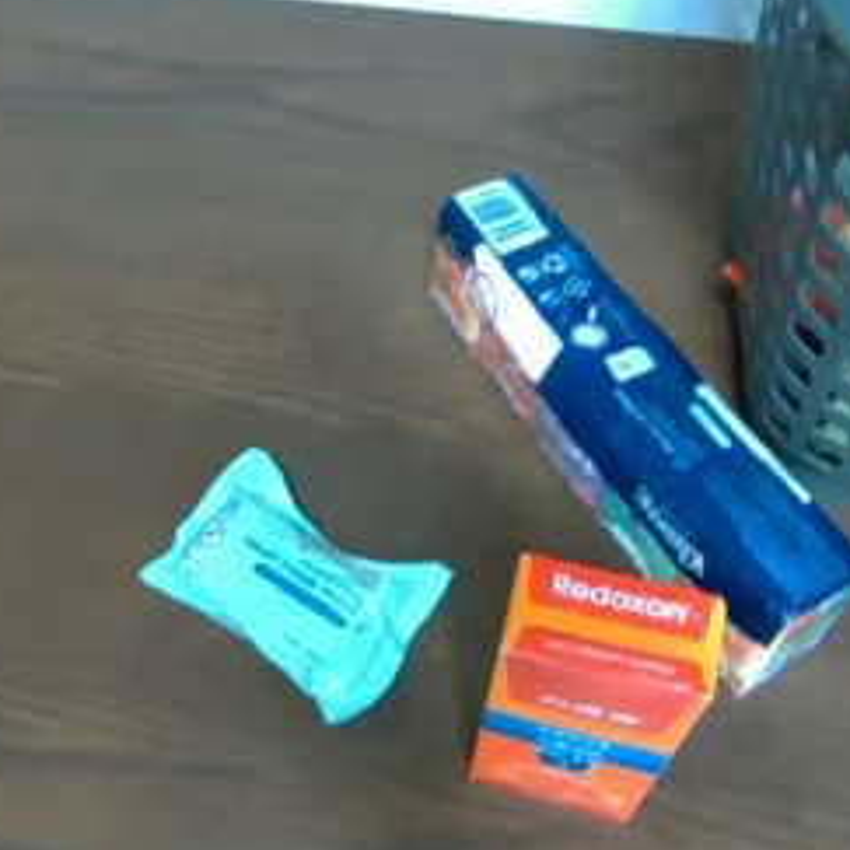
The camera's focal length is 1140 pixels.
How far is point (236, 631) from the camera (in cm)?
52.2
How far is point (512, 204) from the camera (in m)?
0.576
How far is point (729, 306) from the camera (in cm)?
63.1
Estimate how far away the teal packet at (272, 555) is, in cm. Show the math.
True size ≈ 11.8 cm
Edges: (201, 500), (400, 655)
Size in the image = √((400 - 201)² + (655 - 500)²) = 252 px
Distance = focal length · true size / size in the image = 1140 · 11.8 / 252 = 53.4 cm
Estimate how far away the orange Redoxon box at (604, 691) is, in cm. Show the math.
True size ≈ 6.6 cm
Edges: (498, 666), (699, 714)
Size in the image = √((699 - 498)² + (714 - 666)²) = 207 px
Distance = focal length · true size / size in the image = 1140 · 6.6 / 207 = 36.3 cm
